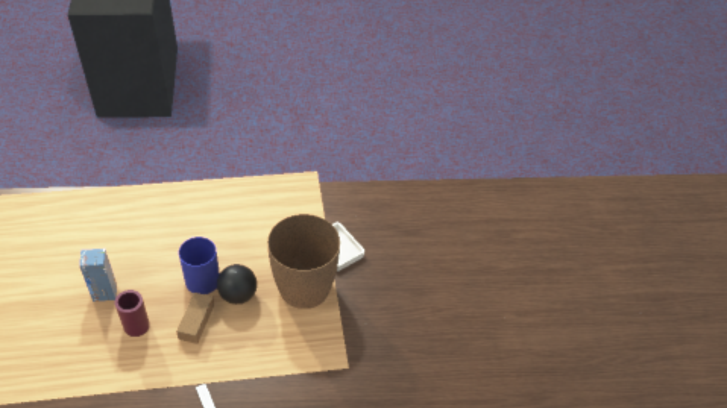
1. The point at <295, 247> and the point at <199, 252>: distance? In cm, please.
13.7 cm
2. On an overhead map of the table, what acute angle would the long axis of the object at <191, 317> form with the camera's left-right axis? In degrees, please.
77 deg
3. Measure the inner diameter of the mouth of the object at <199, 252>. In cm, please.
4.9 cm
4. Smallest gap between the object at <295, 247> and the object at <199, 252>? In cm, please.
7.5 cm
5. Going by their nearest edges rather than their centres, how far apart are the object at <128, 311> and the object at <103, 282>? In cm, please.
3.7 cm
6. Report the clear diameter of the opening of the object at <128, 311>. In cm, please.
2.8 cm
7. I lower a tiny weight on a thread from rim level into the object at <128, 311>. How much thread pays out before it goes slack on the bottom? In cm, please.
5.5 cm
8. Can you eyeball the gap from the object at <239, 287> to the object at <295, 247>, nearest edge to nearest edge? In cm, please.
2.4 cm
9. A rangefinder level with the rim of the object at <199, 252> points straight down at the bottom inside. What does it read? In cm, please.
6.5 cm
